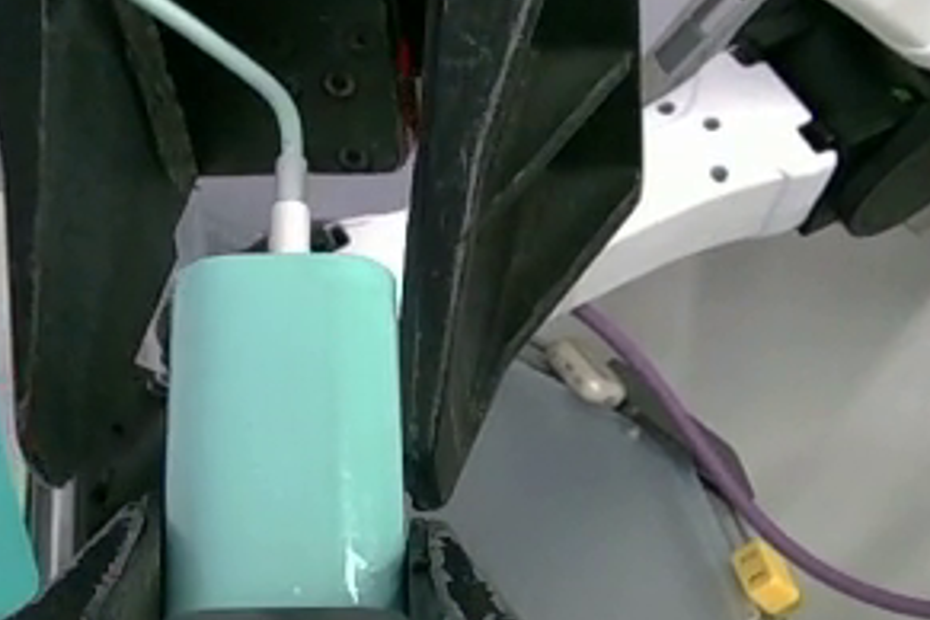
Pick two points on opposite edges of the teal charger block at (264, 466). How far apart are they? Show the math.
True size ≈ 2.6 cm
Opposite edges: (167, 466), (401, 466)
Apparent size = 401 − 167 = 234 px
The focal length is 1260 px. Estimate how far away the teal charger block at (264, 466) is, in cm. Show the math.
Distance from the camera = focal length × true size ÷ apparent size = 1260 × 2.6 ÷ 234 = 14.0 cm
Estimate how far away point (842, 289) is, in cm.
102.1
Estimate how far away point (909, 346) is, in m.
1.080
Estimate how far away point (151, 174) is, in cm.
19.7
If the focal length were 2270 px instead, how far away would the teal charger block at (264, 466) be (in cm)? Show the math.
Distance from the camera = focal length × true size ÷ apparent size = 2270 × 2.6 ÷ 234 = 25.2 cm
